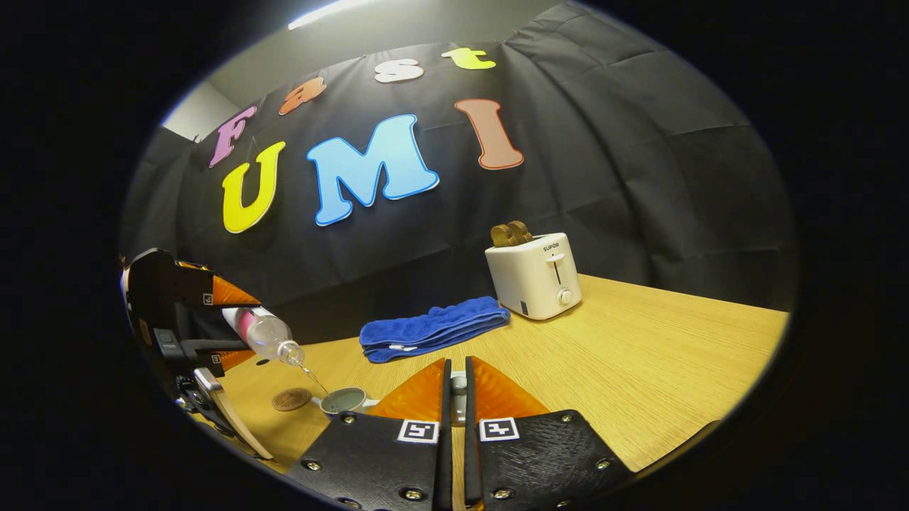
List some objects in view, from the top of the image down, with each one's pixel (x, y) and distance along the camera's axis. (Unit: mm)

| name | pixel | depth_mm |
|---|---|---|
| blue letter M | [392, 145] | 585 |
| brown letter I | [498, 151] | 635 |
| white toaster | [535, 279] | 383 |
| blue towel | [381, 341] | 434 |

